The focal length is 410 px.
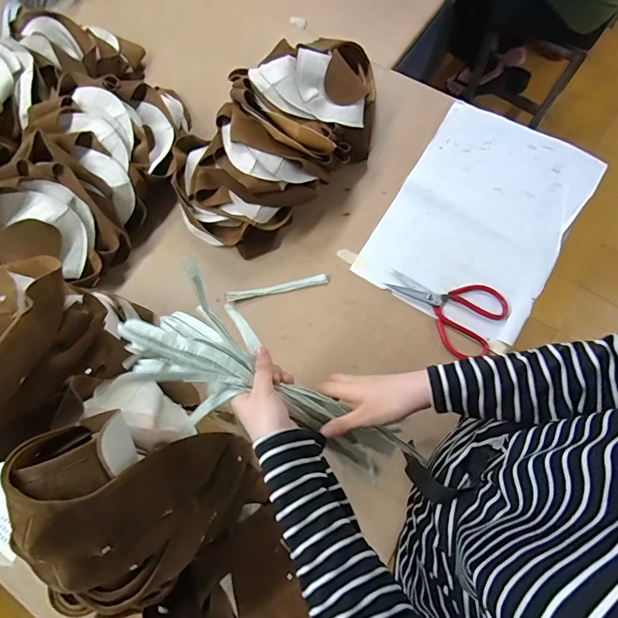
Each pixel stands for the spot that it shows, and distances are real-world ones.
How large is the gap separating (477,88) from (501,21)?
27.2 centimetres

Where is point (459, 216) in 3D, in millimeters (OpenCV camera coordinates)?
(283, -174, 763)

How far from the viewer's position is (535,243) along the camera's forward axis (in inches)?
29.05

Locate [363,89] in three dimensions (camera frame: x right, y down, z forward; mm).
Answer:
(102, -409, 757)

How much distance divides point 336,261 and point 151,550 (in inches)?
20.41

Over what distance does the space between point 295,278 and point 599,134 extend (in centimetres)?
152.1

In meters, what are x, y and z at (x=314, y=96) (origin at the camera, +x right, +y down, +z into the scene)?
(0.009, -0.368, 0.706)

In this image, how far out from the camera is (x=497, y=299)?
2.323 ft

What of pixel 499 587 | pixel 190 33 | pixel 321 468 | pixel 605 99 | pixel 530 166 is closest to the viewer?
pixel 499 587

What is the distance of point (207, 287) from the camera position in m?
0.759

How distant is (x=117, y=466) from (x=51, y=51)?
75.9 cm

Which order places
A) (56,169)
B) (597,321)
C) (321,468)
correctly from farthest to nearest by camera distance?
(597,321)
(56,169)
(321,468)

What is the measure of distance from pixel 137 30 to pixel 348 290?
2.544 ft

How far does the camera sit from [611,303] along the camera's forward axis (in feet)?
4.752

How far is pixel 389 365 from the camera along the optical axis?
0.693 metres

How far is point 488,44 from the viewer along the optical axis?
1.292 m

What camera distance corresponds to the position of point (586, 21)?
1065 millimetres

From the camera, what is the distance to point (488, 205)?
769mm

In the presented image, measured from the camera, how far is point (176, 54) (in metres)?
0.920

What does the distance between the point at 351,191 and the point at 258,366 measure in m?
0.477

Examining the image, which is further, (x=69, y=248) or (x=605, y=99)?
(x=605, y=99)

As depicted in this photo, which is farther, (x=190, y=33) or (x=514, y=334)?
(x=190, y=33)

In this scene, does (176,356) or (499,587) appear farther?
(176,356)
